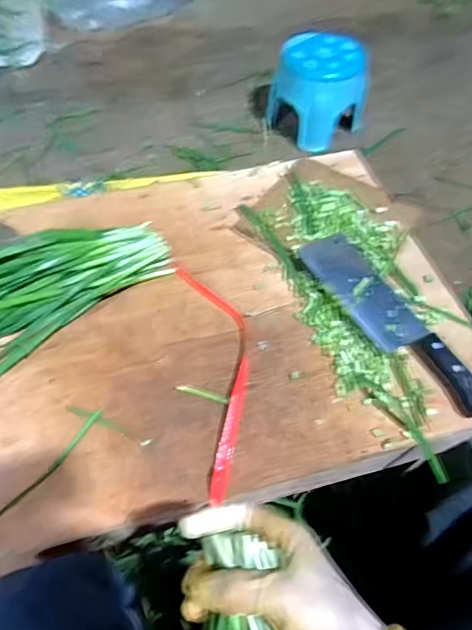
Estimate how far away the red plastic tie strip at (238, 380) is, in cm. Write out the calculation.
Edge pixels: (186, 270), (220, 504)
Actual size ≈ 26.3 cm
Size in pixels = √((220 − 186)² + (504 − 270)²) = 236 px
Focal length ≈ 440 px
Distance = focal length × actual size / size in pixels = 440 × 26.3 / 236 = 49.0 cm
